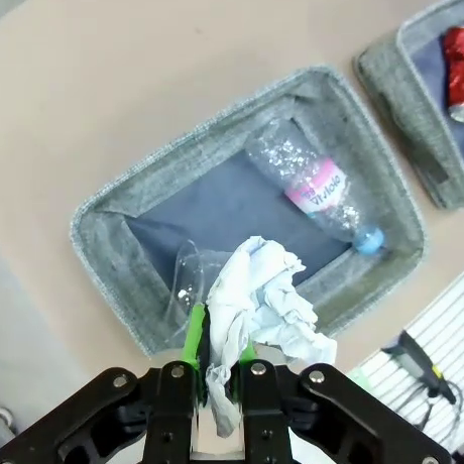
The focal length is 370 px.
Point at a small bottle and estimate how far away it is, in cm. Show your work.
Pixel: (313, 182)
Opposite edges: (301, 209), (340, 169)
Size in pixels = √((340 - 301)² + (209 - 169)²) = 56 px
Real size ≈ 5.3 cm
Depth = focal length · real size / size in pixels = 370 · 5.3 / 56 = 35.0 cm
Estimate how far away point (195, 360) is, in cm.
12.0
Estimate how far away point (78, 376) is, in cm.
126.4
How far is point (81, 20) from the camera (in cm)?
35.2
